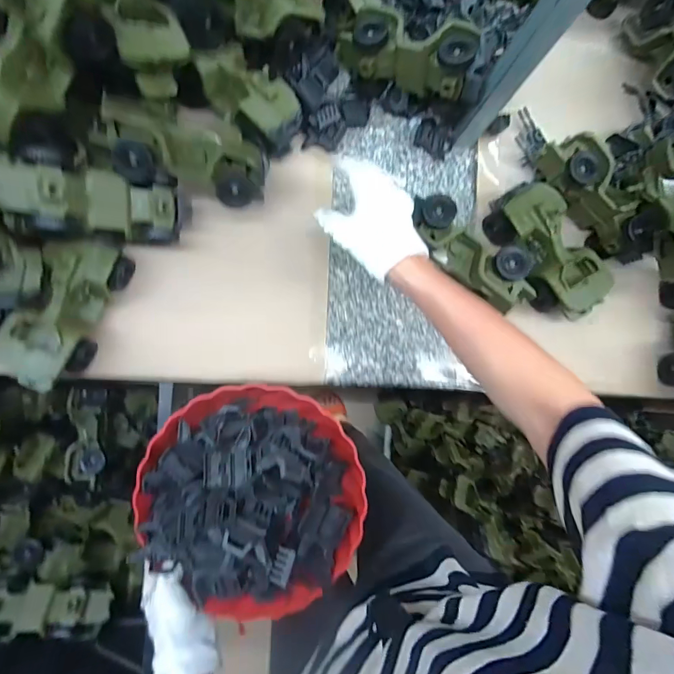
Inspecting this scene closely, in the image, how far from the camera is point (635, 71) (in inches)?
24.96

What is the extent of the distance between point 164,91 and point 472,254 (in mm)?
421

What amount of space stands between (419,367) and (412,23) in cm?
48.4

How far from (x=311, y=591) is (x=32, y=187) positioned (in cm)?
51.4

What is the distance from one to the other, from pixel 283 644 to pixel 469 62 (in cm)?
82.1

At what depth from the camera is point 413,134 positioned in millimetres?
597

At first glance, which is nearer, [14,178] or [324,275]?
[14,178]

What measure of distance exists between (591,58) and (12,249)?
2.844 feet

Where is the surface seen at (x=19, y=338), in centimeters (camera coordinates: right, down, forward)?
(-35.7, 0.2, 43.8)

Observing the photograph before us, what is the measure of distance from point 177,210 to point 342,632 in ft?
1.750

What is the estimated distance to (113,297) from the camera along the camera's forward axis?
50.2 cm

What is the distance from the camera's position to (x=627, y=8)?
625 mm

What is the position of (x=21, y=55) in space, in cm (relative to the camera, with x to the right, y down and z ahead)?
(-29.6, -26.4, 36.6)

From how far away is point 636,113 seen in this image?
0.634m

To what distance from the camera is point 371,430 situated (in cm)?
131.2

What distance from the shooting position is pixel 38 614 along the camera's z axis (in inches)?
23.75

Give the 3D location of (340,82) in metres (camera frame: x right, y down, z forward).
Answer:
(0.005, -0.377, 0.591)

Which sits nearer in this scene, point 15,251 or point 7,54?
point 7,54

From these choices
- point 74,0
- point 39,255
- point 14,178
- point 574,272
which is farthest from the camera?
point 574,272

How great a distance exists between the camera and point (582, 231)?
0.607 m

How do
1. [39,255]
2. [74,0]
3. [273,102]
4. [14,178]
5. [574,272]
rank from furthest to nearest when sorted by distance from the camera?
1. [574,272]
2. [273,102]
3. [39,255]
4. [14,178]
5. [74,0]

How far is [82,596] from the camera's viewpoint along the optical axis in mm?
618
